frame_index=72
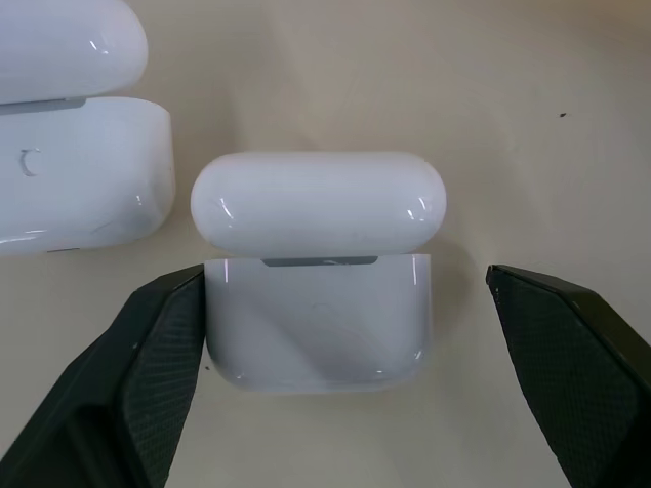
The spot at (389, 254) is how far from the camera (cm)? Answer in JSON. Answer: {"estimate_cm": 7.9}
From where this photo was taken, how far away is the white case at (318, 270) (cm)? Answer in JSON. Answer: {"estimate_cm": 8.1}
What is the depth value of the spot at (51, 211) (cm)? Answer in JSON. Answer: {"estimate_cm": 8.0}
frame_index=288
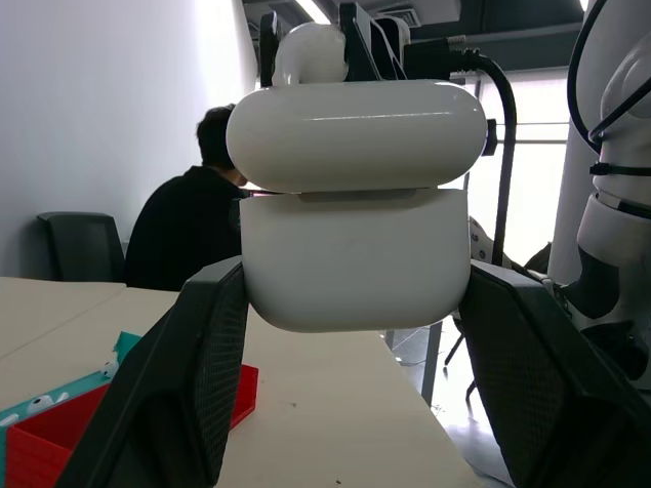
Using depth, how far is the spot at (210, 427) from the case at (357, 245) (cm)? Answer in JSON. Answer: {"estimate_cm": 4.4}
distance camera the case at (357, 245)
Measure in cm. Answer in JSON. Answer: {"estimate_cm": 8.7}
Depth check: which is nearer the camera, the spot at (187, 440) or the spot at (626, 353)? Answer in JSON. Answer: {"estimate": "spot at (187, 440)"}
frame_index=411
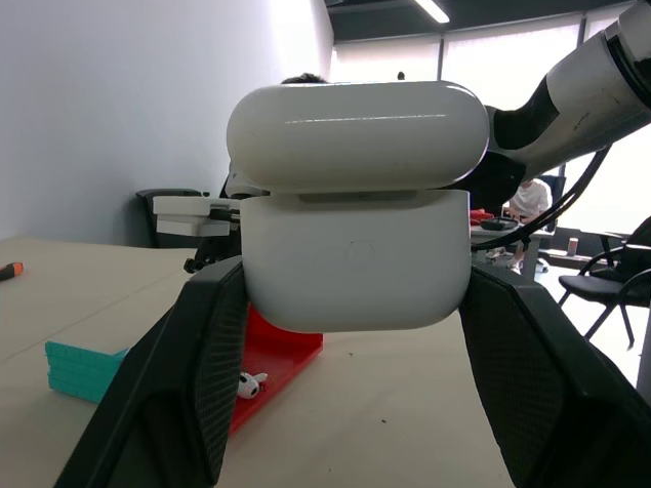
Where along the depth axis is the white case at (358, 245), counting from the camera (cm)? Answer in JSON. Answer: {"estimate_cm": 8.6}
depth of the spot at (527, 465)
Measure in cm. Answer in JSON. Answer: {"estimate_cm": 6.7}
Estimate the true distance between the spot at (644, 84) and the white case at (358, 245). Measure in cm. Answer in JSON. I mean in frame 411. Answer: {"estimate_cm": 27.8}
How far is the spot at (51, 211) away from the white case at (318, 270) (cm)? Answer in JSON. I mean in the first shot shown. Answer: {"estimate_cm": 5.5}
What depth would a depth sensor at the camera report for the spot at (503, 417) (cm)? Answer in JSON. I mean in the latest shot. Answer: {"estimate_cm": 7.3}
